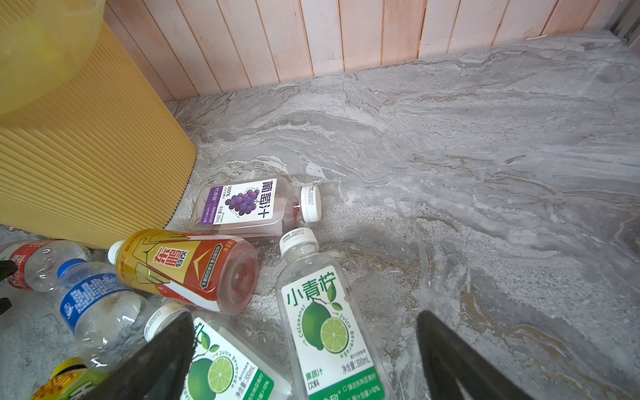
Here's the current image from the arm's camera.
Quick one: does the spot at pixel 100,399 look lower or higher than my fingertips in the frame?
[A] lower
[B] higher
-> A
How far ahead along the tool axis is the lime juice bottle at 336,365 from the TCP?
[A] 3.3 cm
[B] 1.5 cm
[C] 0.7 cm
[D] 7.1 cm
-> A
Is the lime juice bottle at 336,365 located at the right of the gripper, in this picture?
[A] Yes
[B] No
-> A
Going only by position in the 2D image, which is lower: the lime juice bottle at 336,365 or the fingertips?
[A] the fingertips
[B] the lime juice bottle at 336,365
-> B
